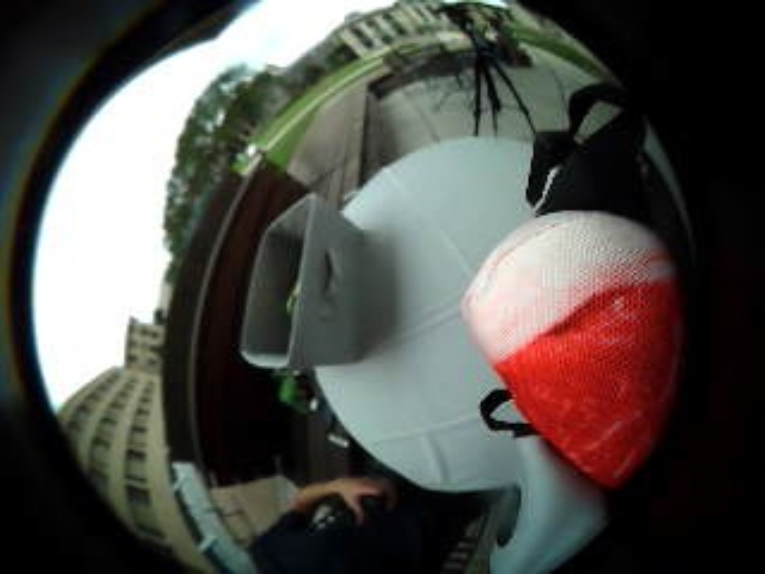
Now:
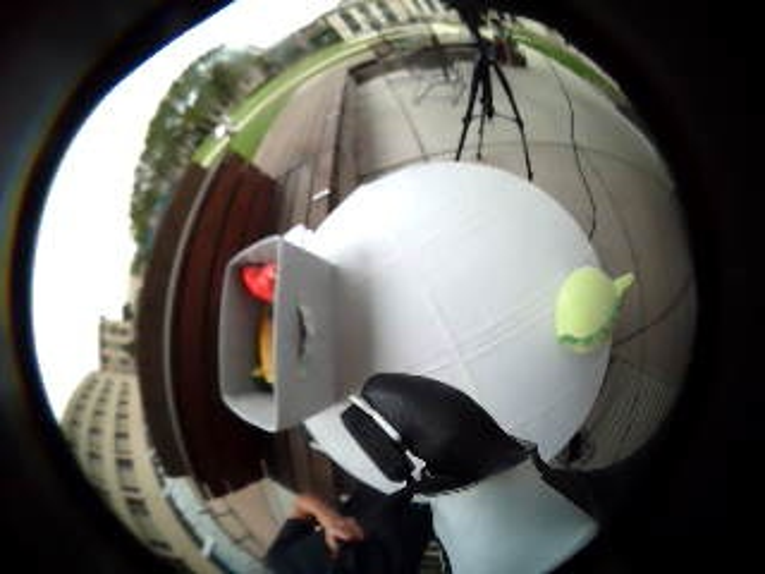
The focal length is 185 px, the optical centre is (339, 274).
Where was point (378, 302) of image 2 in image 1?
[402, 253]
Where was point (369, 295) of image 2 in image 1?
[392, 249]
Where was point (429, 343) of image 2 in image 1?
[455, 283]
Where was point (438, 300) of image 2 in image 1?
[459, 240]
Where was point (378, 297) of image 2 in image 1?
[402, 249]
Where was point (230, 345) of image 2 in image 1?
[258, 305]
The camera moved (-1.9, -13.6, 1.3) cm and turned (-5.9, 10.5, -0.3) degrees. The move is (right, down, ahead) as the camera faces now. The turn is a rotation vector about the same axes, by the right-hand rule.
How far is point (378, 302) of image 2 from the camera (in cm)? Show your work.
Match in image 1: (402, 253)
Lens distortion: small
Without the rotation = (402, 253) rotated by (5.9, -10.5, 0.3) degrees = (367, 235)
Parallax in y = 235 − 302 = -67 px
Pixels from centre = 235 − 274 = -39 px
Depth = (focal length × move down − pixels from centre × move ahead) / parallax = (185 × (-13.6) − (-39) × 1.3) / (-67) = (-2516 − (-50.7)) / (-67) = -2465.3 / (-67) = 36.8 cm
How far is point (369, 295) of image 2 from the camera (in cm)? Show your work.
Match in image 1: (392, 249)
Lens distortion: small
Without the rotation = (392, 249) rotated by (5.9, -10.5, 0.3) degrees = (358, 231)
Parallax in y = 231 − 295 = -64 px
Pixels from centre = 231 − 274 = -43 px
Depth = (focal length × move down − pixels from centre × move ahead) / parallax = (185 × (-13.6) − (-43) × 1.3) / (-64) = (-2516 − (-55.9)) / (-64) = -2460.1 / (-64) = 38.4 cm
